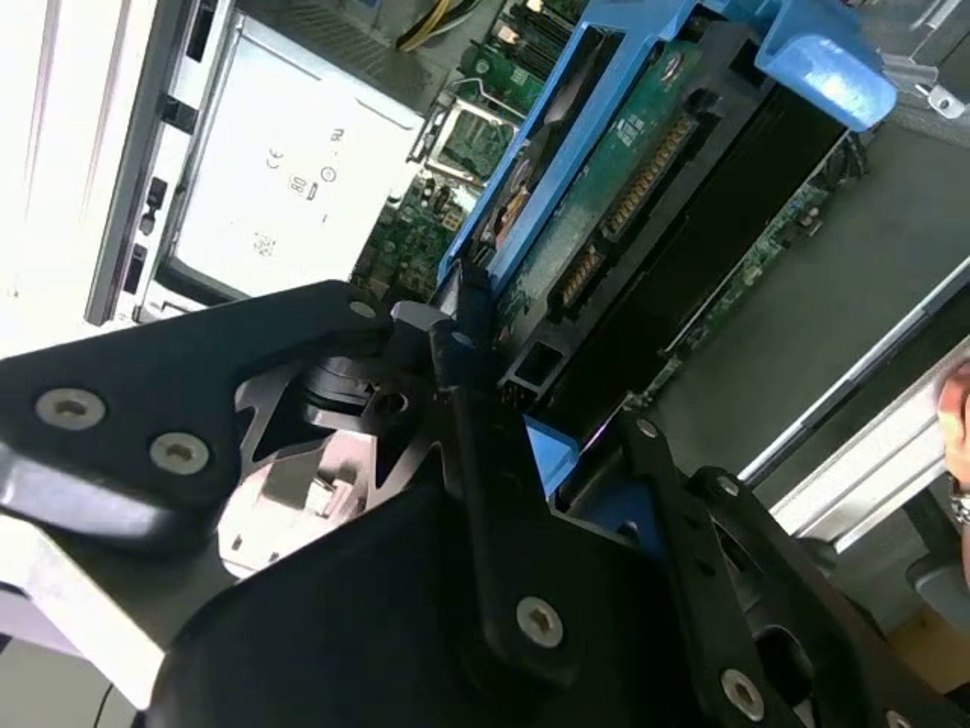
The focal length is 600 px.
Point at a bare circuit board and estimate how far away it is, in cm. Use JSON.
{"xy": [638, 140], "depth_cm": 11.2}
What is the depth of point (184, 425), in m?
0.071
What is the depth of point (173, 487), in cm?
6.4
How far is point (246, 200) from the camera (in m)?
0.262
